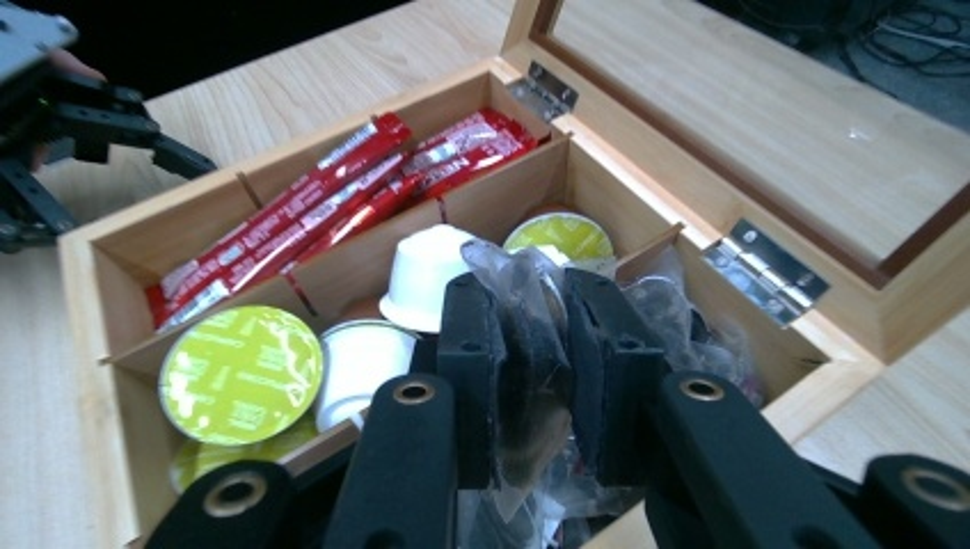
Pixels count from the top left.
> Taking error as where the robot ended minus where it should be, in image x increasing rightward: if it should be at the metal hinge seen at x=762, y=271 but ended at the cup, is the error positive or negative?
negative
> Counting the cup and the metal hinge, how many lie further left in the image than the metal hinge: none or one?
one
